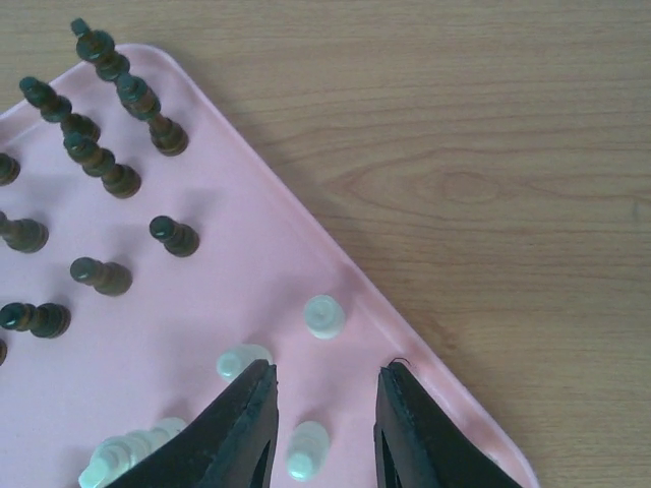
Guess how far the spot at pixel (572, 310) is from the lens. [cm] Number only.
17.7
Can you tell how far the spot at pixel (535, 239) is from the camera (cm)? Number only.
18.7
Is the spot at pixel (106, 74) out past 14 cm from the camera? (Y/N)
Y.
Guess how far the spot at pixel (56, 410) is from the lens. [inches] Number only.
6.8
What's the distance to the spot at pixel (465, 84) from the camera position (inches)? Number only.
8.4
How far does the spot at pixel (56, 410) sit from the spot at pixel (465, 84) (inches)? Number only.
10.0
